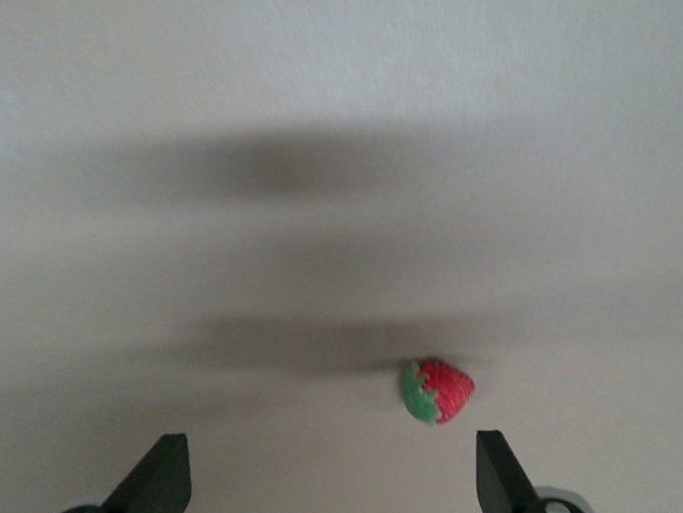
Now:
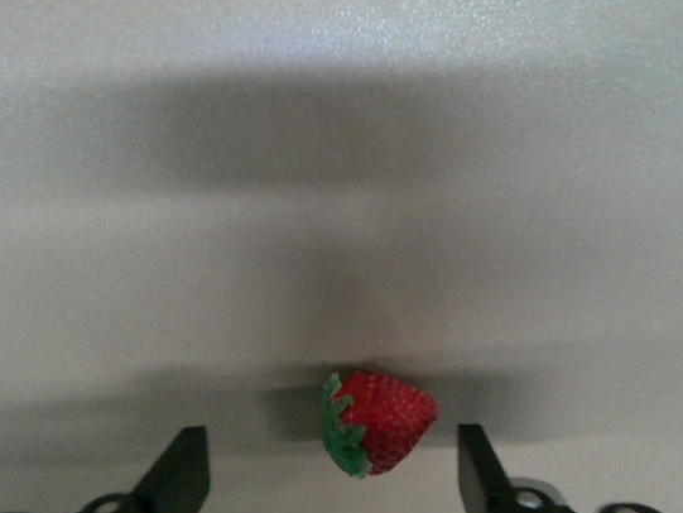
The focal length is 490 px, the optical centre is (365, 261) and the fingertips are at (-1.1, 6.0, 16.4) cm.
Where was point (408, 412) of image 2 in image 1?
[460, 385]
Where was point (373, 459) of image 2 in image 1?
[442, 411]
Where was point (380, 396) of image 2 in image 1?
[443, 376]
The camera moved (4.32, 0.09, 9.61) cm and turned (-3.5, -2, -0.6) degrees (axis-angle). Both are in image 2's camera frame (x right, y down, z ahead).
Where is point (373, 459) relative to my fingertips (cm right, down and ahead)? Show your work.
Match in image 1: (442, 411)
Lens distortion: small
Without the rotation = (442, 411) rotated by (3.5, 2, 0.6) degrees = (457, 380)
Disparity in x = 457 - 373 = 84 px
Pixels from centre = 457 - 365 = 92 px
Depth = (focal length · move right - pixels from centre · move ahead) / disparity = (490 · 4.32 - 92 · 9.61) / 84 = (2116.8 - 884.12) / 84 = 1232.68 / 84 = 14.7 cm
Right of the camera = (x - centre x) · depth / focal length = (373 - 365) · 14.7 / 490 = 0.2 cm
Down from the camera = (y - centre y) · depth / focal length = (459 - 261) · 14.7 / 490 = 5.9 cm
From the fingertips = (right, down, depth) - fingertips = (0.2, 5.9, 14.7) - (-1.1, 6.0, 16.4) = (1.3, -0.1, -1.7) cm
Between the fingers? yes
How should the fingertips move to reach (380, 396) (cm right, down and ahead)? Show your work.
Match in image 1: (443, 376)
Lens distortion: small
Without the rotation = (443, 376) rotated by (3.5, 2, 0.6) degrees = (459, 346)
Disparity in x = 459 - 380 = 79 px
Pixels from centre = 459 - 365 = 94 px
Depth = (focal length · move right - pixels from centre · move ahead) / disparity = (490 · 4.32 - 94 · 9.61) / 79 = (2116.8 - 903.34) / 79 = 1213.46 / 79 = 15.4 cm
Right of the camera = (x - centre x) · depth / focal length = (380 - 365) · 15.4 / 490 = 0.5 cm
Down from the camera = (y - centre y) · depth / focal length = (396 - 261) · 15.4 / 490 = 4.2 cm
From the fingertips = (right, down, depth) - fingertips = (0.5, 4.2, 15.4) - (-1.1, 6.0, 16.4) = (1.6, -1.8, -1.0) cm
Between the fingers? no
